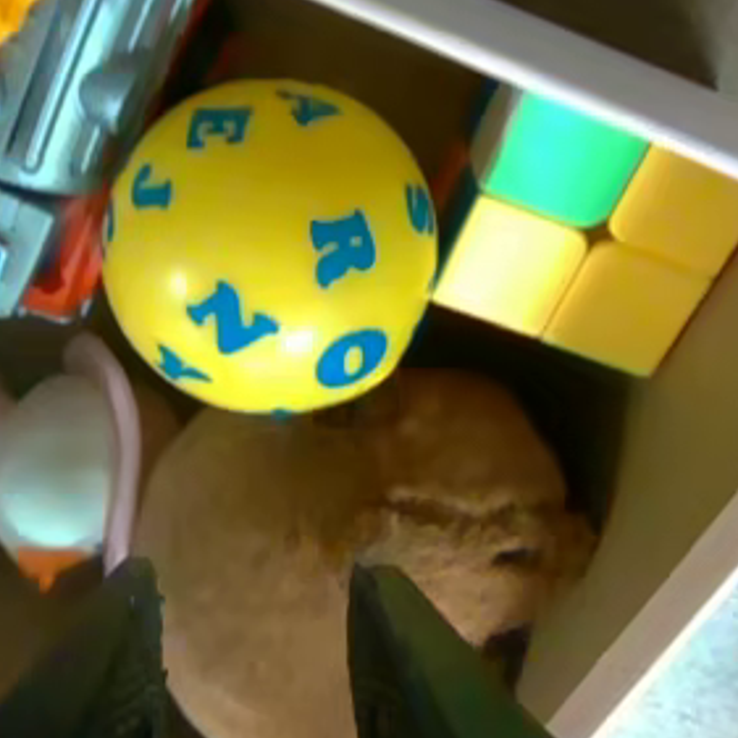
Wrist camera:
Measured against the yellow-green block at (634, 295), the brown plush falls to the left in the image.
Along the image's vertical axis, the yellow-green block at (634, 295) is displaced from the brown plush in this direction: up.
